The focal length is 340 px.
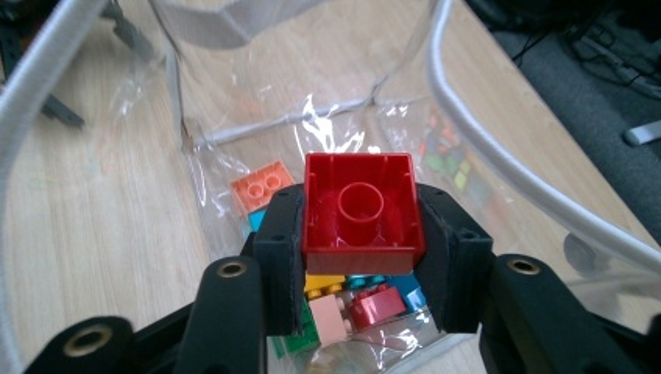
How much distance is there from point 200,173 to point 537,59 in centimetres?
166.0

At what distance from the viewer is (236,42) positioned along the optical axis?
172 mm

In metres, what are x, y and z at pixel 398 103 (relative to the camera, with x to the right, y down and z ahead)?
(0.075, -0.092, 0.369)

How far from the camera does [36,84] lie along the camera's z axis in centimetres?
10.0

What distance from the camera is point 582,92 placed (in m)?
1.434

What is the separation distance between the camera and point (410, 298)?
0.824 ft

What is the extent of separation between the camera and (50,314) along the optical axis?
0.778 feet

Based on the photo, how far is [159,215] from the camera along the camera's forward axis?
0.912 feet

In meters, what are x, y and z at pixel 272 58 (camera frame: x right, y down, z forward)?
(-0.063, -0.142, 0.369)

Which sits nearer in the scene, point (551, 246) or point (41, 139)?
point (41, 139)

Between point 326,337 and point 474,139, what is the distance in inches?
6.77

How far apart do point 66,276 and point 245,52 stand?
0.266m

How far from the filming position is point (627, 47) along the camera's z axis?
161.6 centimetres

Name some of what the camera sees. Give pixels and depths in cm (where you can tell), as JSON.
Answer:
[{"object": "orange brick", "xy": [261, 187], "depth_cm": 27.8}, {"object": "red brick", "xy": [359, 209]}]

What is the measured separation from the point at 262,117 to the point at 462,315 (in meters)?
0.295

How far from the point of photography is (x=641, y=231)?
353 millimetres

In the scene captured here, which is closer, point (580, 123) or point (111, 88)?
point (111, 88)
